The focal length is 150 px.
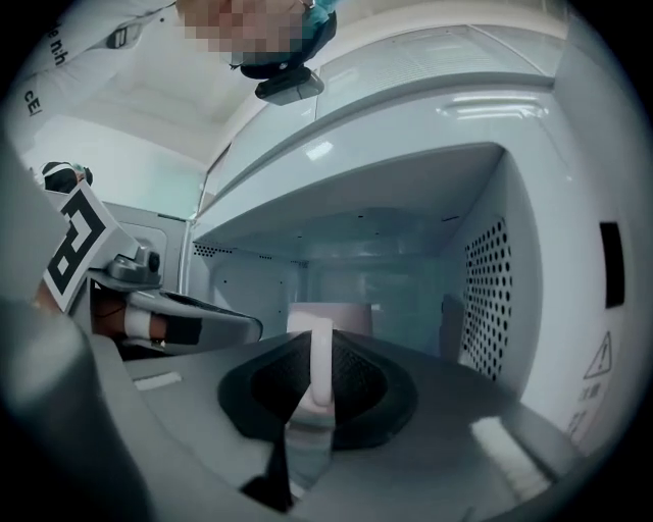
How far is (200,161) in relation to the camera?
1.819 m

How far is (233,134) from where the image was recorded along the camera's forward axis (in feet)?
4.739

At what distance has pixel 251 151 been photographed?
939 millimetres

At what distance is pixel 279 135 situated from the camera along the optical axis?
740 mm

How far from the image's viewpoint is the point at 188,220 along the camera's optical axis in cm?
19.7

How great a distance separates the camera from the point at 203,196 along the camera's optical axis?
6.218 ft

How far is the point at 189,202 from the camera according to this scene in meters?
1.762

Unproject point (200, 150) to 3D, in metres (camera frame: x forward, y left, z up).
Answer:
(1.797, 2.074, 1.790)

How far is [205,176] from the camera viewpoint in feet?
6.259

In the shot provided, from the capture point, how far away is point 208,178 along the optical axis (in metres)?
1.897
